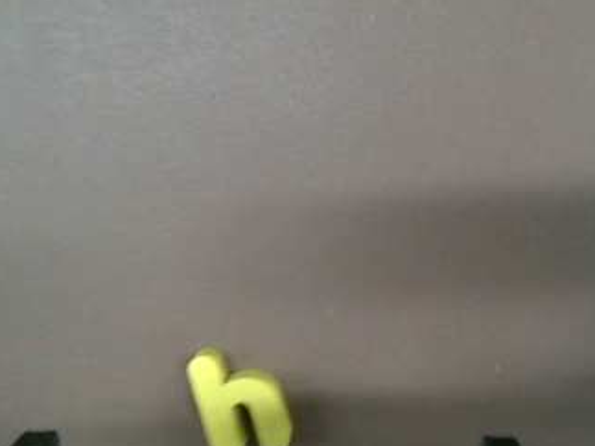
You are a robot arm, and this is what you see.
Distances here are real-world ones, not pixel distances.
The distance from pixel (341,174) to pixel (435,43) is 46 mm.
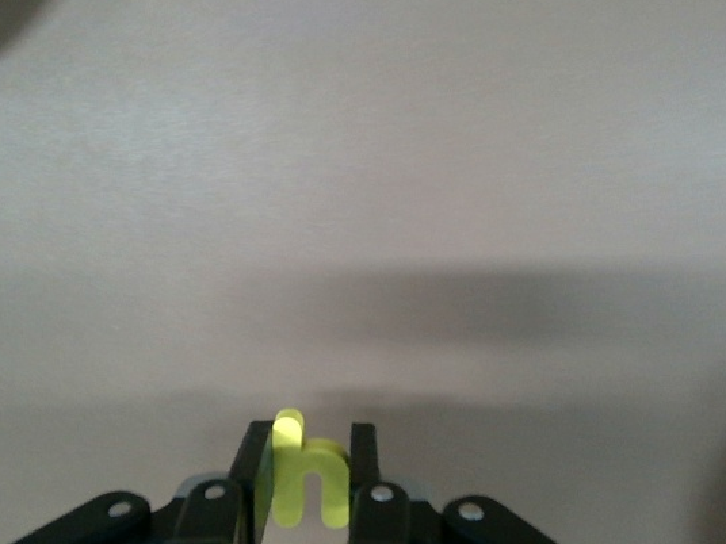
The distance from pixel (573,378) to pixel (474,320) is 47 mm.
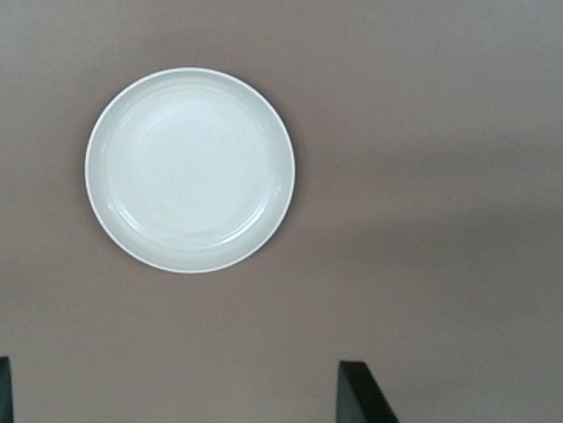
The distance from pixel (55,288) to pixel (300,276) is 254 mm.
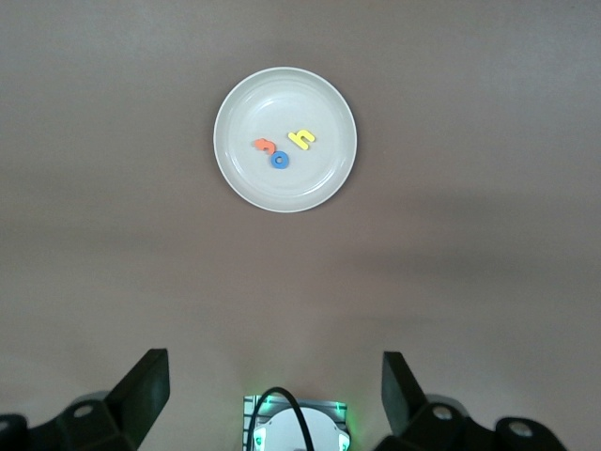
The distance from pixel (53,245) to pixel (402,59) is 609 mm.
